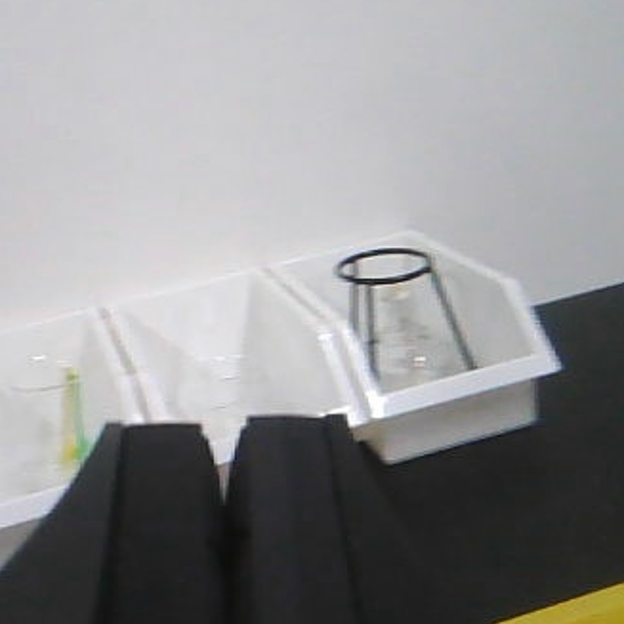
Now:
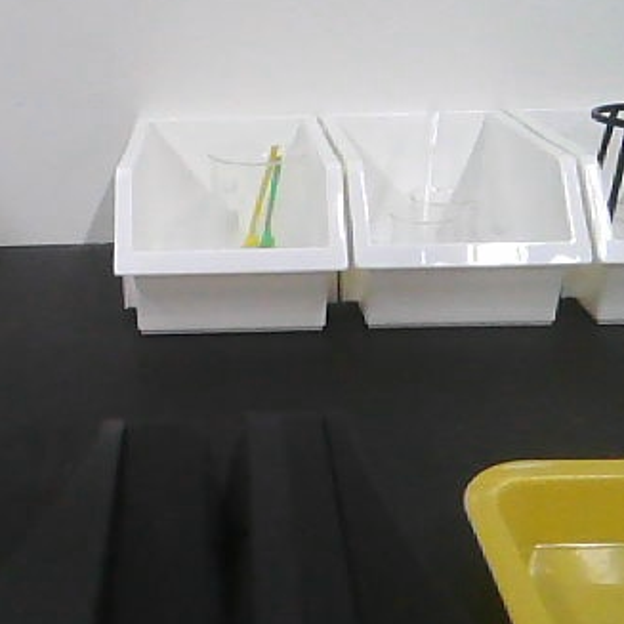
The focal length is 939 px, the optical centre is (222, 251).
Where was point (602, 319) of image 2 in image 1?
[389, 460]
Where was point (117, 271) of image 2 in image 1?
out of view
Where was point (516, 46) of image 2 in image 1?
[264, 210]
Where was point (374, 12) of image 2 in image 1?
[134, 205]
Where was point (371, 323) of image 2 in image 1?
hidden
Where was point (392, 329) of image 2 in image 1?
hidden
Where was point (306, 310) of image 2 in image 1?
hidden
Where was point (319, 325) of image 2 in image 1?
hidden
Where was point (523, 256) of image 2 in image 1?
hidden
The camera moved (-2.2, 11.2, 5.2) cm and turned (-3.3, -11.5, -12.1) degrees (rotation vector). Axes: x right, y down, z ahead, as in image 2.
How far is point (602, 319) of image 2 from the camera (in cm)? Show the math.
In image 1: (389, 460)
Lens distortion: small
Without the rotation = (389, 460) rotated by (3.3, 11.5, 12.1) degrees = (543, 465)
Parallax in y = 465 - 319 = 146 px
Pixels from centre = 465 - 251 = 214 px
Depth = (focal length · move down - pixels from centre · move ahead) / parallax = (939 · 11.2 - 214 · 5.2) / 146 = (10516.8 - 1112.8) / 146 = 9404 / 146 = 64.4 cm
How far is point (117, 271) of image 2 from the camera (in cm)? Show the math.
In image 1: out of view, so can't triangulate
Depth ≈ 60.3 cm
